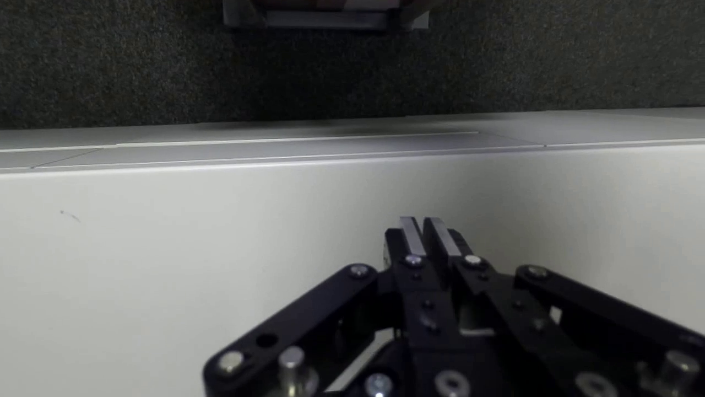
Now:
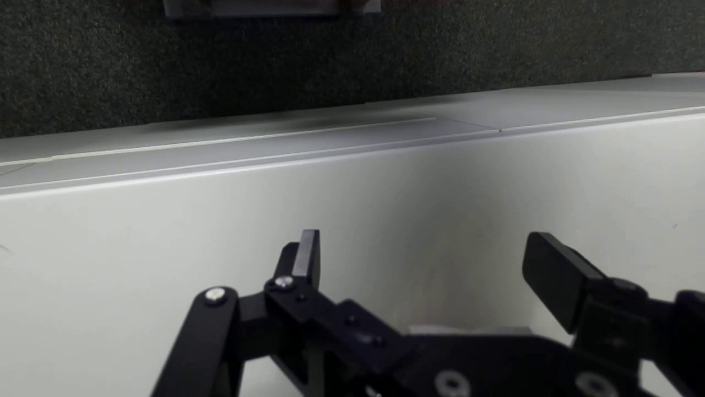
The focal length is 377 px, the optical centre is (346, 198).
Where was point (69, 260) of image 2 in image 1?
[129, 235]
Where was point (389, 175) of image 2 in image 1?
[431, 180]
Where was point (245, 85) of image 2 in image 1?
[291, 93]
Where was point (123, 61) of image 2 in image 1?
[181, 64]
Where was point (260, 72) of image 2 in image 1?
[306, 81]
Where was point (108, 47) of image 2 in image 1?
[169, 50]
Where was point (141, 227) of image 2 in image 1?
[195, 210]
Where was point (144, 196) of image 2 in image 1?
[201, 181]
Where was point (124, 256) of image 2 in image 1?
[178, 236]
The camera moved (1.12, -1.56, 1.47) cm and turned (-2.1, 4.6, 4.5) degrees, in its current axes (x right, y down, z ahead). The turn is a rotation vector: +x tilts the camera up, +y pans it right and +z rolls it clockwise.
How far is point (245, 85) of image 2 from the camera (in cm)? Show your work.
Match in image 1: (291, 93)
Lens distortion: small
Corrected for the turn = (291, 93) rotated by (2.1, -4.6, -4.5) degrees = (250, 82)
Disparity in x = 250 - 245 = 5 px, too small to triangulate
Depth ≈ 117.2 cm
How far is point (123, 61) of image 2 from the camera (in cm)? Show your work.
Match in image 1: (181, 64)
Lens distortion: small
Corrected for the turn = (181, 64) rotated by (2.1, -4.6, -4.5) degrees = (130, 58)
Disparity in x = 130 - 123 = 7 px, too small to triangulate
Depth ≈ 108.2 cm
